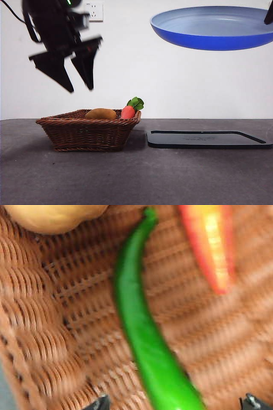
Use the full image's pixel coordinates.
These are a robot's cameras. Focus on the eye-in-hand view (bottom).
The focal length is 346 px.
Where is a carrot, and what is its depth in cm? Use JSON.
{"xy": [206, 213], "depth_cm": 23.2}
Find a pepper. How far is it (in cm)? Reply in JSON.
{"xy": [152, 344], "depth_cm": 21.9}
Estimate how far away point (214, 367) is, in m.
0.250
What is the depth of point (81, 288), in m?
0.247
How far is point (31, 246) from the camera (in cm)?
23.8
